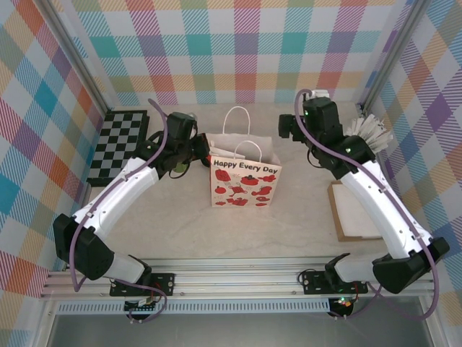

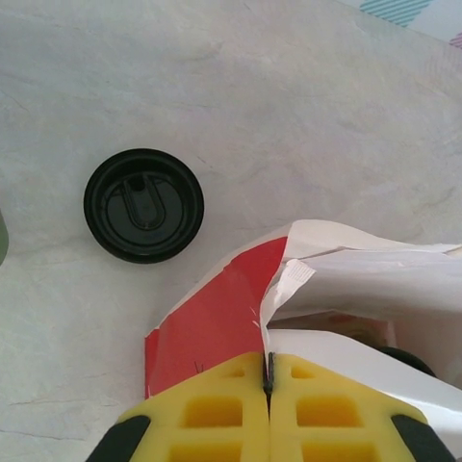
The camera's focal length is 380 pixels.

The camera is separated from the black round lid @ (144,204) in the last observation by twelve inches.
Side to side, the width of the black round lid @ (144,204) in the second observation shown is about three inches.
